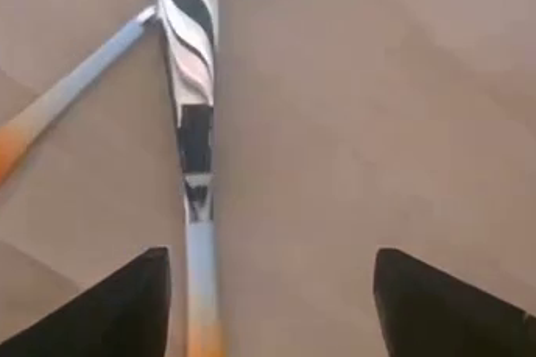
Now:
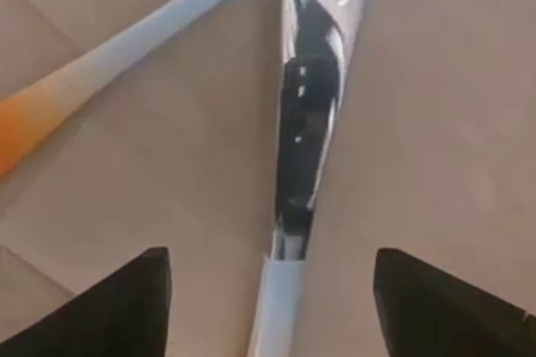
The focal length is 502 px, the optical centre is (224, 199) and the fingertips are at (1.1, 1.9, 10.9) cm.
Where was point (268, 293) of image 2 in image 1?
[191, 247]
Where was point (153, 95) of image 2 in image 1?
[89, 122]
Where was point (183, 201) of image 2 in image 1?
[122, 195]
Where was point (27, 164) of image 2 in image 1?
[9, 179]
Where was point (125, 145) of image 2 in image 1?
[75, 159]
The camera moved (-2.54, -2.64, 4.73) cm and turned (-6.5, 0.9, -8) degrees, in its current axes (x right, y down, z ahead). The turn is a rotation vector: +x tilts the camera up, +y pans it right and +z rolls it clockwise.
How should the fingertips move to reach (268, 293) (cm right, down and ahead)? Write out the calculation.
Same point in image 1: (191, 247)
Lens distortion: small
Without the rotation = (191, 247) rotated by (6.5, -0.9, 8) degrees = (181, 185)
Disparity in y = 185 - 293 = -108 px
Pixels from centre = 185 - 199 = -14 px
Depth = (focal length · move down - pixels from centre · move ahead) / disparity = (502 · (-2.64) - (-14) · 4.73) / (-108) = (-1325.28 - (-66.22)) / (-108) = -1259.06 / (-108) = 11.7 cm
Right of the camera = (x - centre x) · depth / focal length = (268 - 224) · 11.7 / 502 = 1.0 cm
Down from the camera = (y - centre y) · depth / focal length = (293 - 199) · 11.7 / 502 = 2.2 cm
From the fingertips = (right, down, depth) - fingertips = (1.0, 2.2, 11.7) - (1.1, 1.9, 10.9) = (-0.1, 0.3, 0.8) cm
Between the fingers? maybe
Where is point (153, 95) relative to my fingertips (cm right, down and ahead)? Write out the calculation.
Same point in image 1: (89, 122)
Lens distortion: small
Without the rotation = (89, 122) rotated by (6.5, -0.9, 8) degrees = (93, 43)
Disparity in x = 93 - 153 = -60 px
Pixels from centre = 93 - 224 = -131 px
Depth = (focal length · move right - pixels from centre · move ahead) / disparity = (502 · (-2.54) - (-131) · 4.73) / (-60) = (-1275.08 - (-619.63)) / (-60) = -655.45 / (-60) = 10.9 cm
Right of the camera = (x - centre x) · depth / focal length = (153 - 224) · 10.9 / 502 = -1.5 cm
Down from the camera = (y - centre y) · depth / focal length = (95 - 199) · 10.9 / 502 = -2.3 cm
From the fingertips = (right, down, depth) - fingertips = (-1.5, -2.3, 10.9) - (1.1, 1.9, 10.9) = (-2.6, -4.2, 0.0) cm
Between the fingers? no
